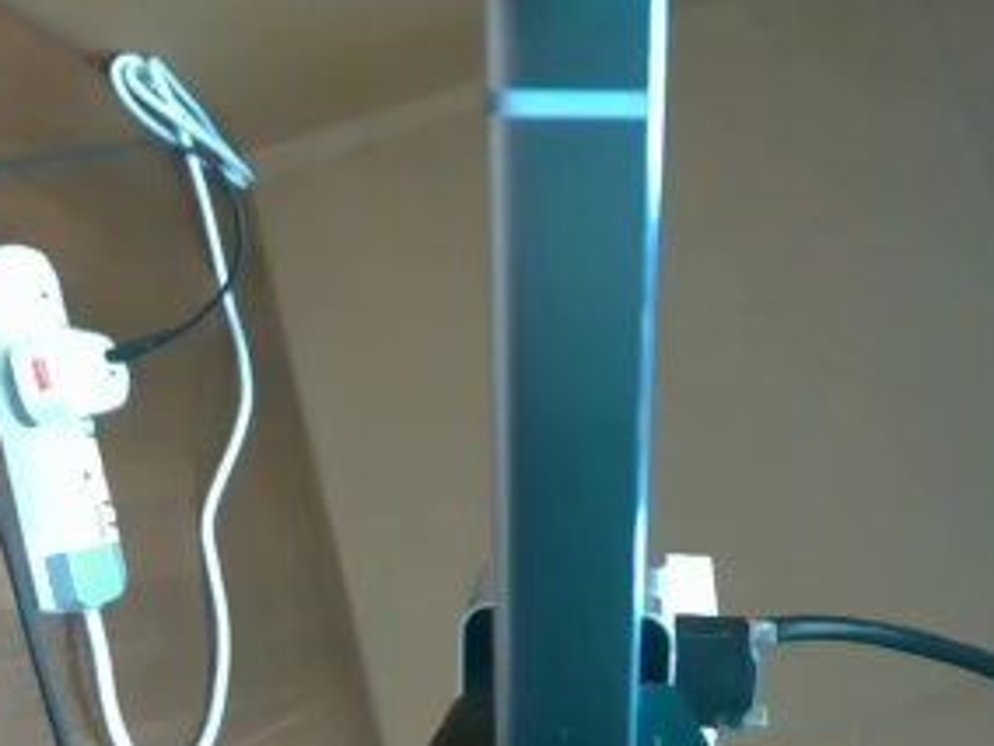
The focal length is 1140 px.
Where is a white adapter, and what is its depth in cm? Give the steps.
Location: (57, 383)
Endpoints: (30, 251), (104, 604)
Size in the image = sqrt((104 - 30)^2 + (604 - 251)^2) = 361 px
True size: about 20.1 cm
Depth = focal length * true size / size in the image = 1140 * 20.1 / 361 = 63.5 cm
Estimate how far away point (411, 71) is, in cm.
100.0
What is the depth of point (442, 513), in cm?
101.5
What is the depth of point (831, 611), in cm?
92.9
